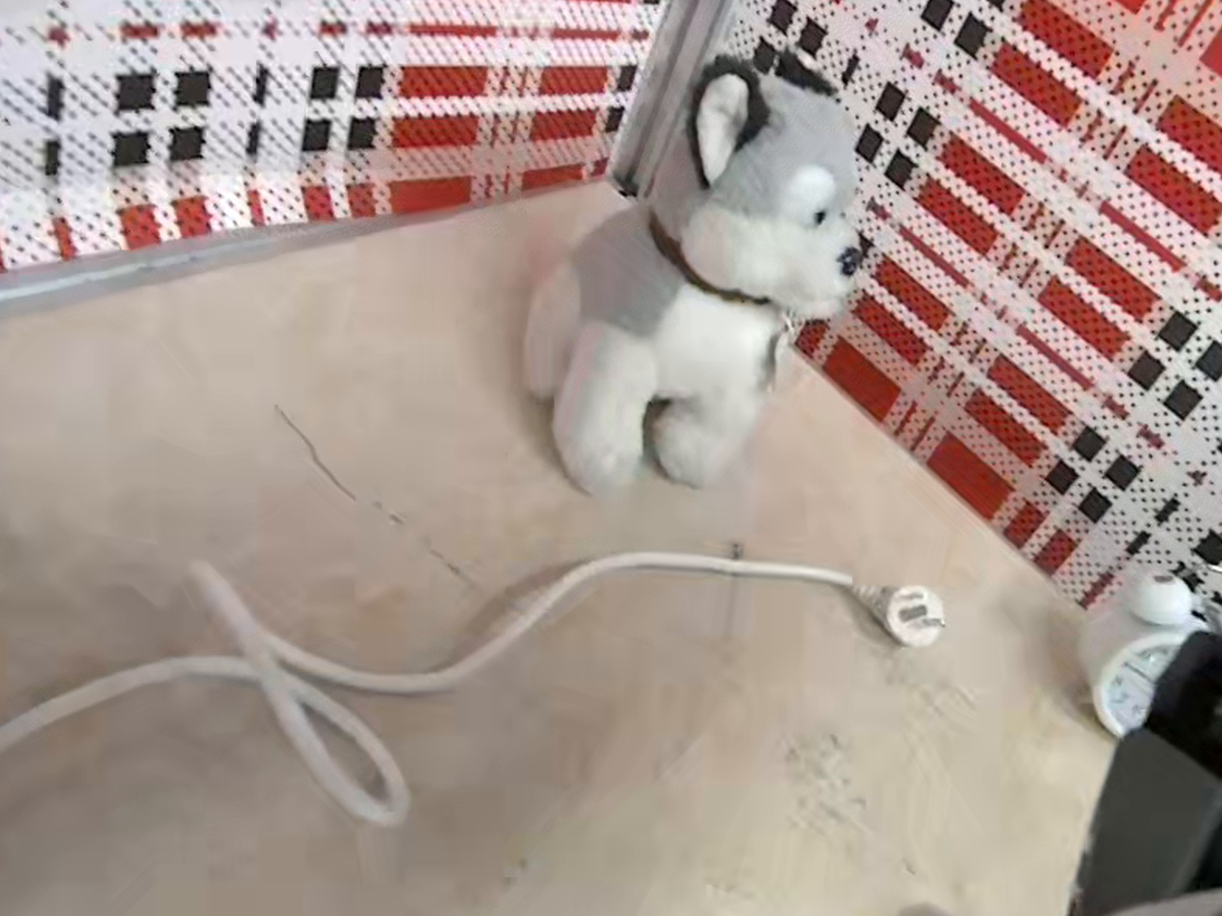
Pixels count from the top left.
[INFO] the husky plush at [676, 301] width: 11.4 cm
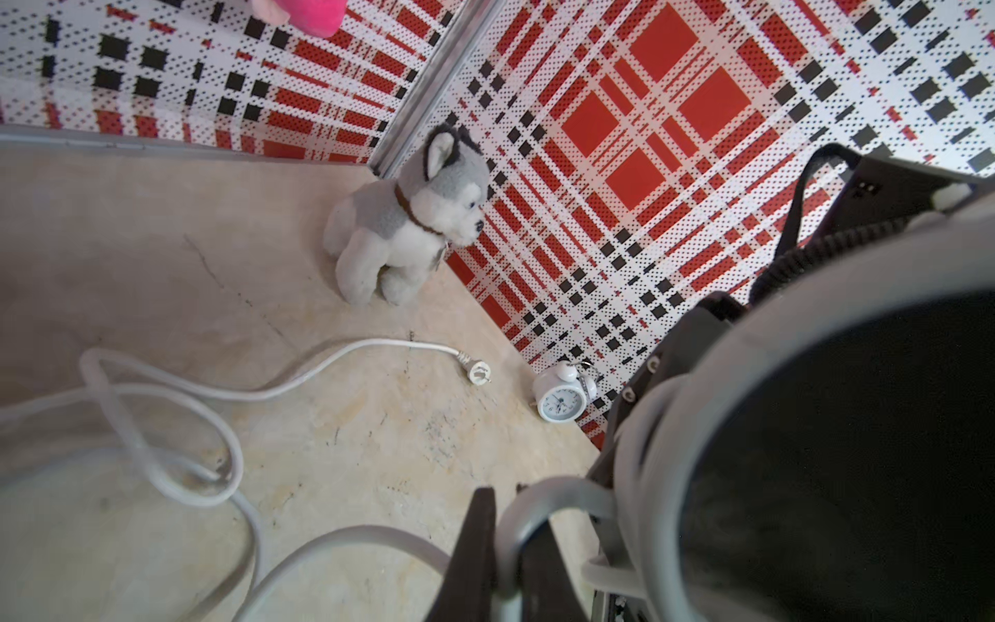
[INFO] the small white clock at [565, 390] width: 9.5 cm
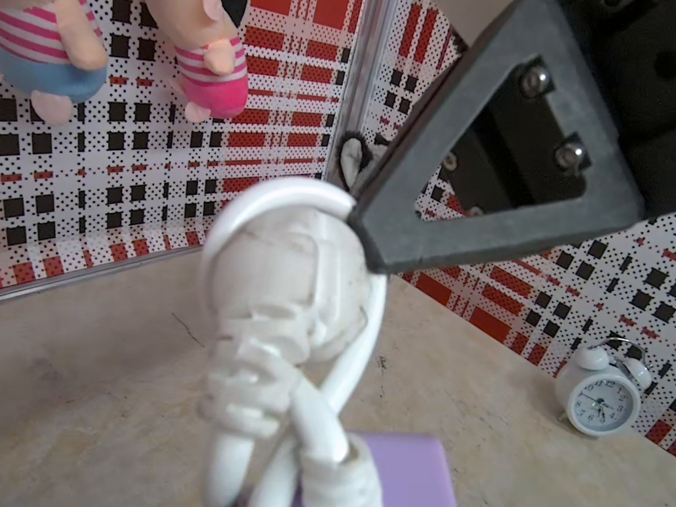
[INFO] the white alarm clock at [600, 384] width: 10.4 cm
